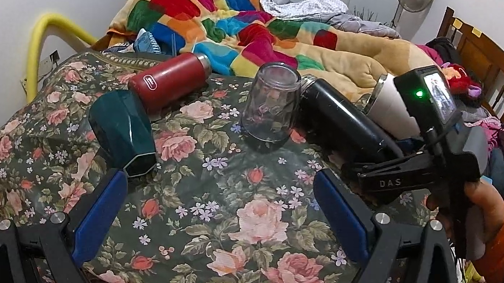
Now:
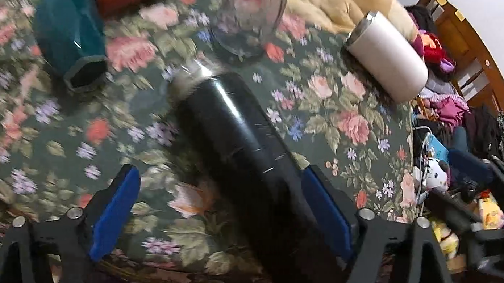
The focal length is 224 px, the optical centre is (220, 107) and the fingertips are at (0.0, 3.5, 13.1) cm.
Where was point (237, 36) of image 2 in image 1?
[264, 125]
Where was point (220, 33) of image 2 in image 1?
[249, 124]
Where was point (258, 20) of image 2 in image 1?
[279, 112]
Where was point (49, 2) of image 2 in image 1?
[102, 103]
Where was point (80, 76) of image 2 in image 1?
[135, 167]
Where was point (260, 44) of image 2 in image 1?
[284, 130]
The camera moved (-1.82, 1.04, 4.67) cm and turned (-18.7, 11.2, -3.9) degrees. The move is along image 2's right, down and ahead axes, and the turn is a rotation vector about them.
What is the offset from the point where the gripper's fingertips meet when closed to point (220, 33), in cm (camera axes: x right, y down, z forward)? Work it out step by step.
Match in image 1: (249, 124)
Lens distortion: too large to triangulate
Depth by eye ≈ 23.9 cm
Right of the camera ≈ 0.0 cm
Down from the camera ≈ -8.3 cm
Offset = (right, down, depth) - fingertips = (0.0, -8.3, 23.9) - (0.0, 3.5, 13.1) = (0.0, -11.8, 10.8) cm
If I closed now, would that point be between the fingertips? no
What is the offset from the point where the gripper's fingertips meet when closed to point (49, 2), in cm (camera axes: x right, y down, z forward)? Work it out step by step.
Match in image 1: (102, 103)
Lens distortion: too large to triangulate
Depth by eye ≈ 14.2 cm
Right of the camera ≈ -15.7 cm
Down from the camera ≈ -9.7 cm
Offset = (right, down, depth) - fingertips = (-15.7, -9.7, 14.2) - (0.0, 3.5, 13.1) = (-15.7, -13.2, 1.1) cm
If I closed now, would that point be between the fingertips? no
